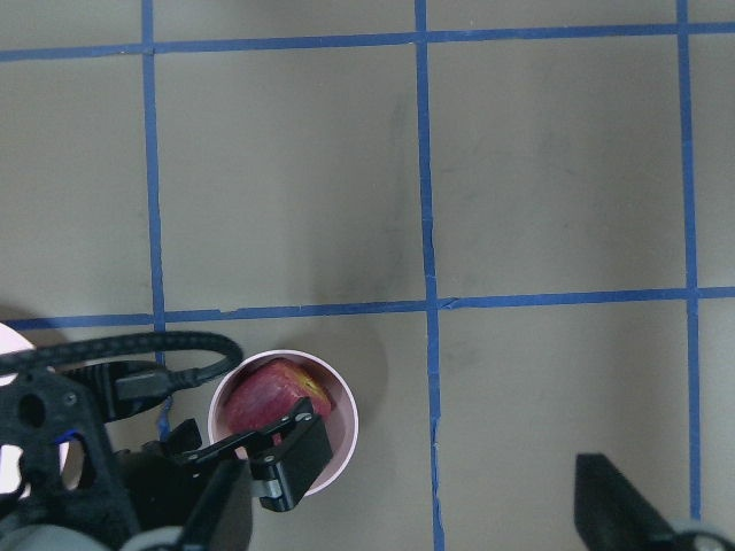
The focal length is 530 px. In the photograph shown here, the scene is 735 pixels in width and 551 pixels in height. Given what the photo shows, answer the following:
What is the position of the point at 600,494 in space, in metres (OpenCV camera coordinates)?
(0.056, 0.053, 0.130)

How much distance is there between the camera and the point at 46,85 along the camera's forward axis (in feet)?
1.532

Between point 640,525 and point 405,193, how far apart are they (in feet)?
1.261

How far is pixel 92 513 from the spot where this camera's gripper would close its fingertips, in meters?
0.153

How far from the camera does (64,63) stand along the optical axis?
467 millimetres

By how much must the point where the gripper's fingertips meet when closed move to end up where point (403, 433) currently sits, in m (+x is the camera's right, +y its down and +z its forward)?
(0.019, 0.083, 0.318)

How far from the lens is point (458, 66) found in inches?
18.56

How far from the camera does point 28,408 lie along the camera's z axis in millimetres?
243

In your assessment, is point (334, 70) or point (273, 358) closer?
point (273, 358)

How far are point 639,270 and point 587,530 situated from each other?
39.4 cm

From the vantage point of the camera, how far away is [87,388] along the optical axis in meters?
0.239

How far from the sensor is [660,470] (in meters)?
0.481

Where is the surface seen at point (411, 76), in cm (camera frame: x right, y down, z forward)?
(3.8, -17.8, 47.1)

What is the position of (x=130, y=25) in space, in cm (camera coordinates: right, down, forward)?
(-21.0, -22.1, 46.7)

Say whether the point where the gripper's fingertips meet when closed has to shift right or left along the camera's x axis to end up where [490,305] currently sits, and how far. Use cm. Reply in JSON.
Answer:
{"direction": "right", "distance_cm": 9.7}

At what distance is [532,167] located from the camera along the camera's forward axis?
47.4 centimetres

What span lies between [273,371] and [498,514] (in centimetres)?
24.5

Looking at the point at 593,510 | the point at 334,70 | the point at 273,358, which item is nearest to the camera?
the point at 593,510

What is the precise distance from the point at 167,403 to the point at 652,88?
0.516 metres

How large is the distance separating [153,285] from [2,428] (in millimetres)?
242

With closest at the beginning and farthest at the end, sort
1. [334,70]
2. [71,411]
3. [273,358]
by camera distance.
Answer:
1. [71,411]
2. [273,358]
3. [334,70]

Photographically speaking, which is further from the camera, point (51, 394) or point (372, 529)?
point (372, 529)

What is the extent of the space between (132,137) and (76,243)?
107 mm

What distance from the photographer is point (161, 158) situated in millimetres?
470

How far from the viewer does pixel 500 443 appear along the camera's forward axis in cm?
47.9

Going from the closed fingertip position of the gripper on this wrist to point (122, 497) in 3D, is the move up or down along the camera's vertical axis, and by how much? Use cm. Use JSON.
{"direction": "down", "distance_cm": 3.7}

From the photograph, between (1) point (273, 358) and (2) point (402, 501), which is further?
(2) point (402, 501)
